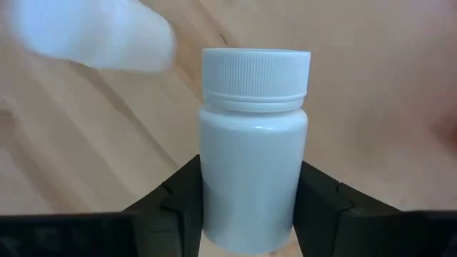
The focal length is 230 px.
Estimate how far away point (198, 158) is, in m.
0.100
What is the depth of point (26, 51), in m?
0.179
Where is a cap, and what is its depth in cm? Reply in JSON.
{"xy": [254, 78], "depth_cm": 6.3}
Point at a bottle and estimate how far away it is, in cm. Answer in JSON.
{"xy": [253, 118], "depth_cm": 6.6}
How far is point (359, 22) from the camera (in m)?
0.121
